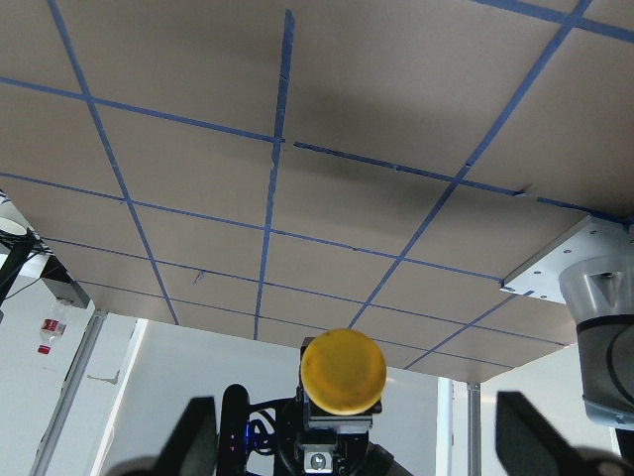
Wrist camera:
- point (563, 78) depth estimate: 446 mm.
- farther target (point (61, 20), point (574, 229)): Point (574, 229).
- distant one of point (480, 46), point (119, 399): Point (119, 399).
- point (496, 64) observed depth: 444 mm.
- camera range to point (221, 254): 916 mm.
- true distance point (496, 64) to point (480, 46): 28 mm.
